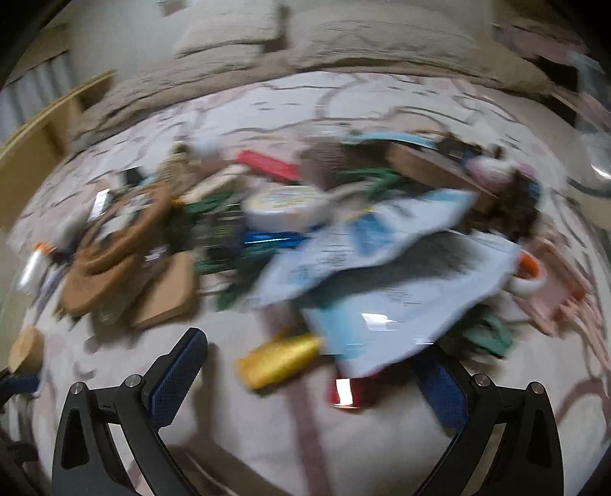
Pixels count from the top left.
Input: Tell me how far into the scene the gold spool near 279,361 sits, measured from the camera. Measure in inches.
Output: 3.7
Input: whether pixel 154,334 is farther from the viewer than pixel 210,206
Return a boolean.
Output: false
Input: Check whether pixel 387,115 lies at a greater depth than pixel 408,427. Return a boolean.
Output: true
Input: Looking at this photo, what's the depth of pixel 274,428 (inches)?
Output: 3.3
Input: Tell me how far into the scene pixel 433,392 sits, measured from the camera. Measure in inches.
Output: 3.0
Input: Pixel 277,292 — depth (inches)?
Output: 3.6
